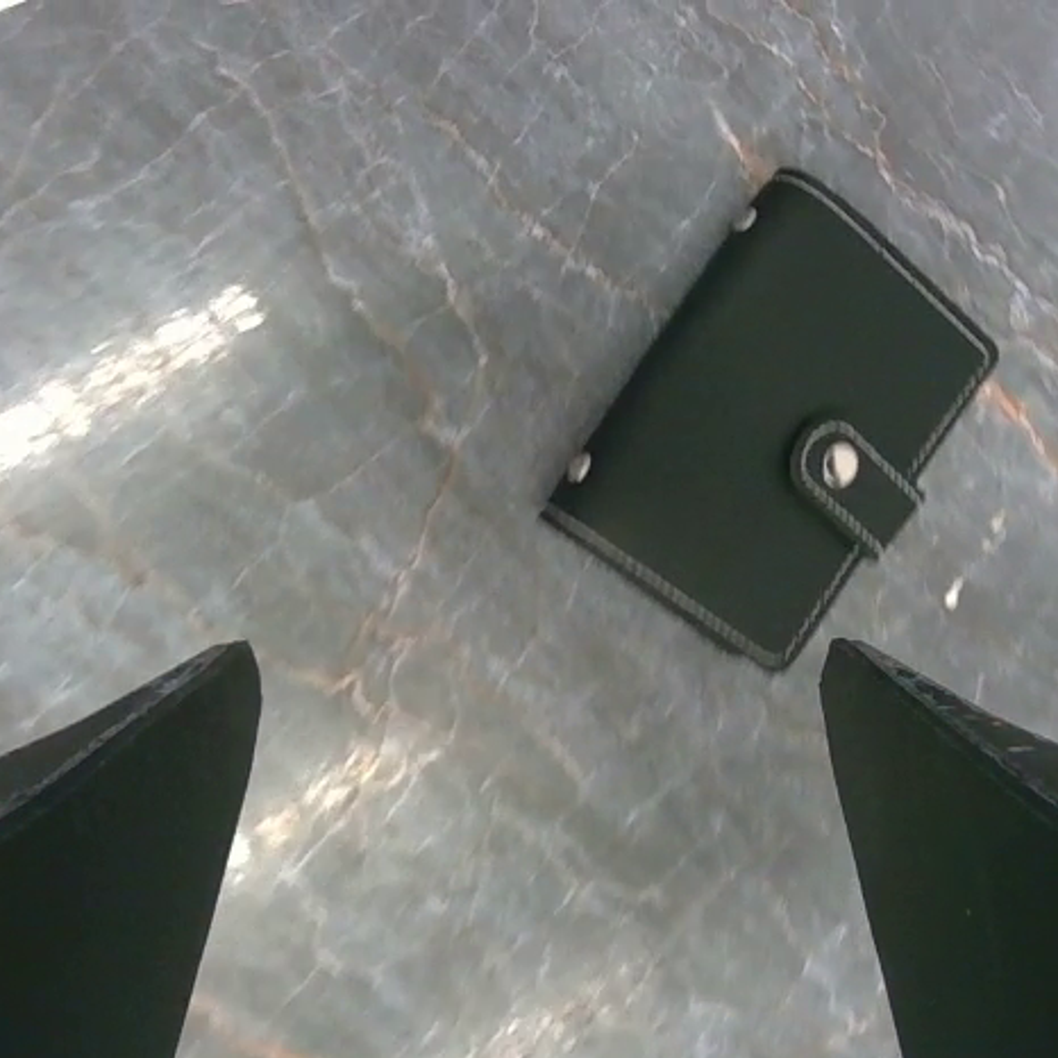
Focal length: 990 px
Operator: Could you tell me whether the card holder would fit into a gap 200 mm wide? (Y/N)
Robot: Y
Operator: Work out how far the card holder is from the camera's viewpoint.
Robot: Approximately 243 mm.
